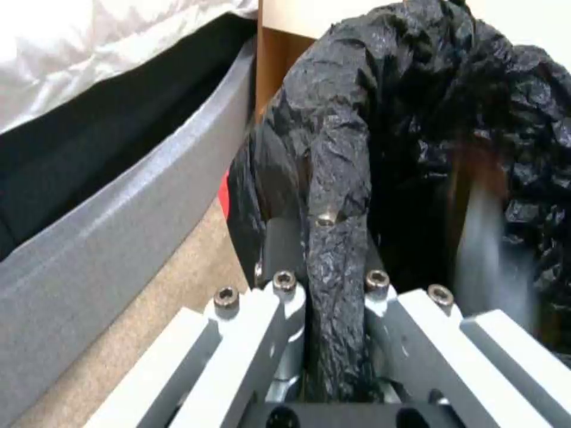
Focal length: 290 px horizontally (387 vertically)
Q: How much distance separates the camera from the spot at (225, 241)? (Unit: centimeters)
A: 70.3cm
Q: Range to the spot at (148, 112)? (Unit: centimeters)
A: 54.0cm
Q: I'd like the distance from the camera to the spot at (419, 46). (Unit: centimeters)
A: 14.8cm
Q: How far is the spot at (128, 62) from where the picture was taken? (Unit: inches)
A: 17.3in
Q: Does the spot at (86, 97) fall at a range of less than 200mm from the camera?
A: no
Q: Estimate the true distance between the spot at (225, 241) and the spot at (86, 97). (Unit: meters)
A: 0.363m
